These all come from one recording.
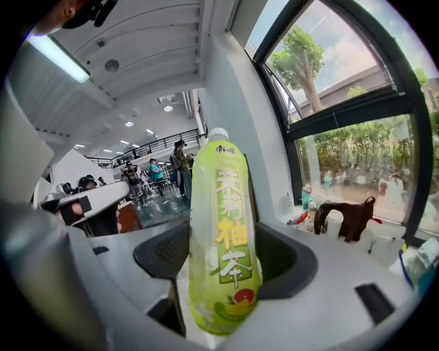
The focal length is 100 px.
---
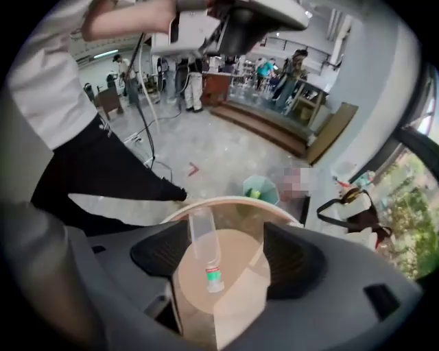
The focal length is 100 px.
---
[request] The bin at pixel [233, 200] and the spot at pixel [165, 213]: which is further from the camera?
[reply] spot at pixel [165, 213]
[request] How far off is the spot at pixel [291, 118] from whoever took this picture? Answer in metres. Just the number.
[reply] 1.68
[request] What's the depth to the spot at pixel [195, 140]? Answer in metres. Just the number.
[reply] 1.27
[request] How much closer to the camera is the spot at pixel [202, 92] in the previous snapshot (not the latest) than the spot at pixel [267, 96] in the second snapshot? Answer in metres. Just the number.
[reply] 0.50
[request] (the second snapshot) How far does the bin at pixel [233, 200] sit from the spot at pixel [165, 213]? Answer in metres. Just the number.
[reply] 0.62
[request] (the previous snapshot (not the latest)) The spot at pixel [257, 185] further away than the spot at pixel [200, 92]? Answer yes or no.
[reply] no
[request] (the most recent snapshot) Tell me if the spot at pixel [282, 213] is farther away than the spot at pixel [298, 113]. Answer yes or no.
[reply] no
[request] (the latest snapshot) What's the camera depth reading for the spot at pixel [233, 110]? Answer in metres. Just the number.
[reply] 1.86
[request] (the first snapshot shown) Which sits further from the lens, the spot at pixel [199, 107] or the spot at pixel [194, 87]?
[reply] spot at pixel [199, 107]
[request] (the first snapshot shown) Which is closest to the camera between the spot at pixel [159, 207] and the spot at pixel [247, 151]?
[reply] spot at pixel [247, 151]
